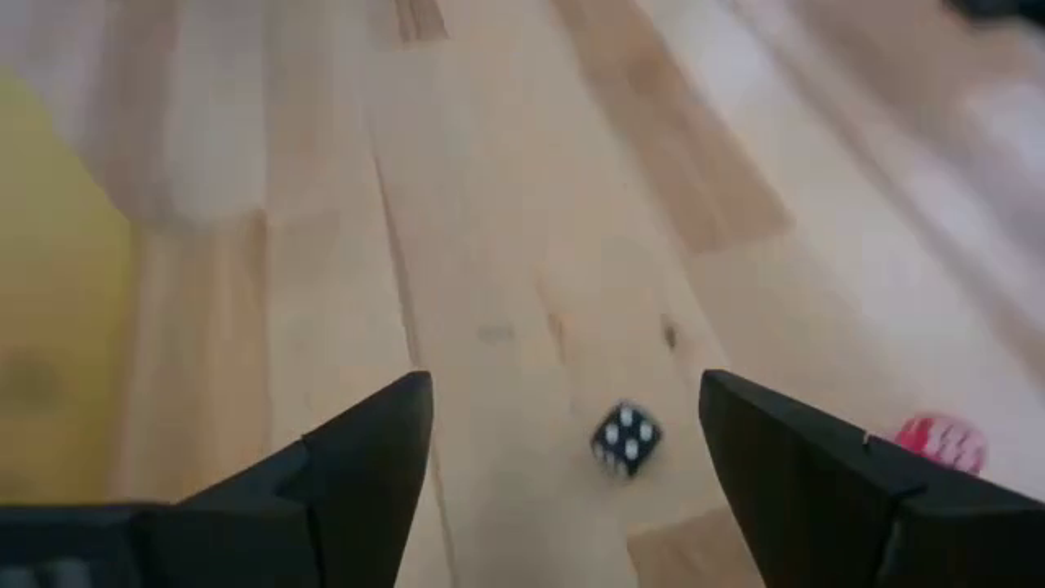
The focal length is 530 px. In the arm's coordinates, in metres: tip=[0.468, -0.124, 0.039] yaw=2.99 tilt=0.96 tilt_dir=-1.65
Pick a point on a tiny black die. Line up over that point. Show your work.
Tiny black die: pixel (626, 436)
Going straight down, the gripper lands at: (579, 457)
Gap right in the picture ≈ 0.013 m
Gap up in the picture ≈ 0.003 m
Picture right, in the arm's axes = (cos(yaw), sin(yaw)) = (cos(2.99), sin(2.99)) = (-0.989, 0.151)
Picture up, in the arm's axes = (-sin(yaw), cos(yaw)) = (-0.151, -0.989)
Move = gap right × picture right + gap up × picture up = 0.013 × (-0.989, 0.151) + 0.003 × (-0.151, -0.989) = (-0.013, -0.001) m
New position = tip + move = (0.468, -0.124) + (-0.013, -0.001) = (0.455, -0.125) m
Length of the move = √((-0.013)² + (-0.001)²) = 0.013 m
Already lined up (within 0.02 m)? 0.013 < 0.02, so yes
